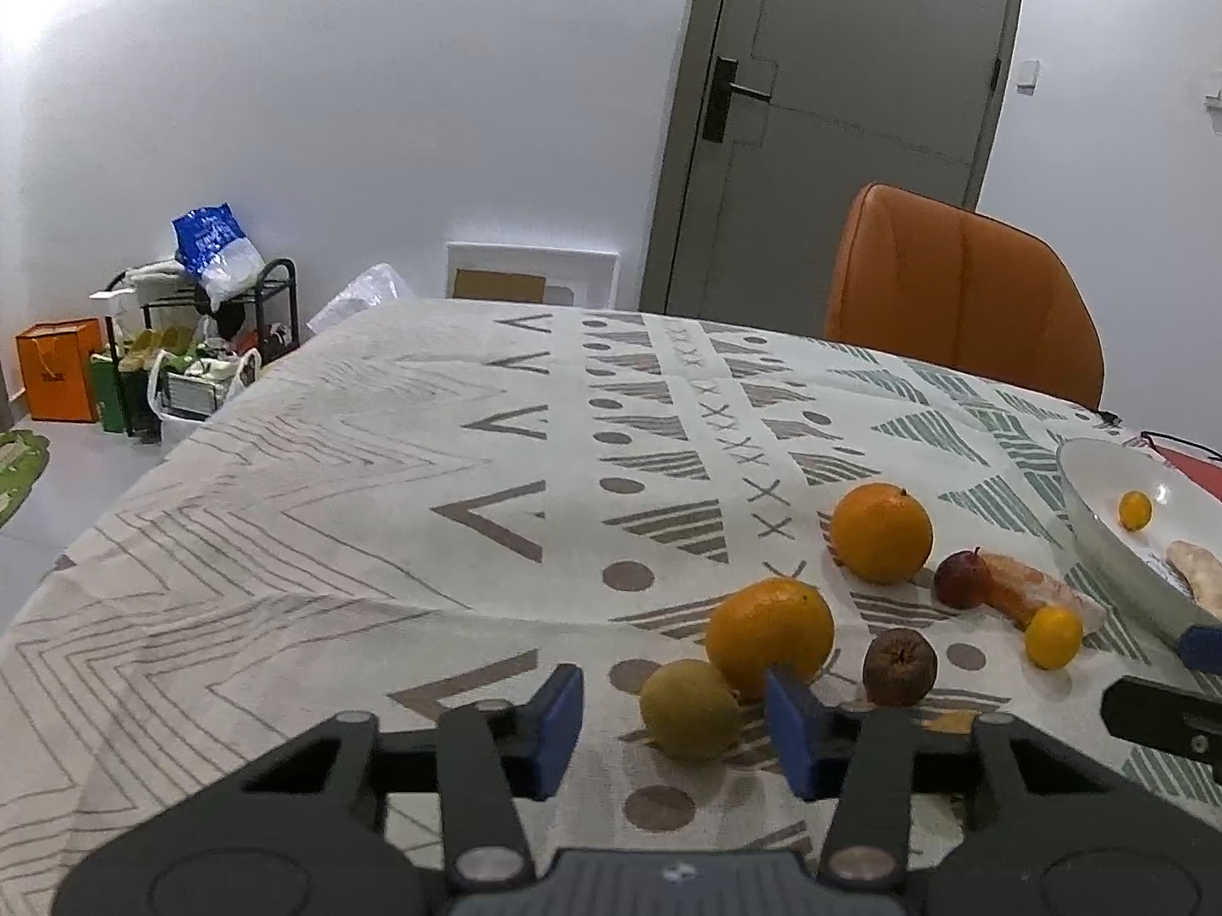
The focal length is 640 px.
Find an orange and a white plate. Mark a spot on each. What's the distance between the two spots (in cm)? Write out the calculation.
Orange: pixel (879, 525), depth: about 23.9 cm
White plate: pixel (1102, 471), depth: about 34.2 cm
Gap in the image plane: about 19.8 cm
Depth gap = 34.2 - 23.9 = 10.3 cm
Total distance = sqrt(gap in the image plane^2 + depth gap^2) = sqrt(19.8^2 + 10.3^2) = 22.3 cm
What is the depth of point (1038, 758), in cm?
8.1
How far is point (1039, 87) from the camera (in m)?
1.150
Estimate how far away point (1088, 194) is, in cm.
106.5
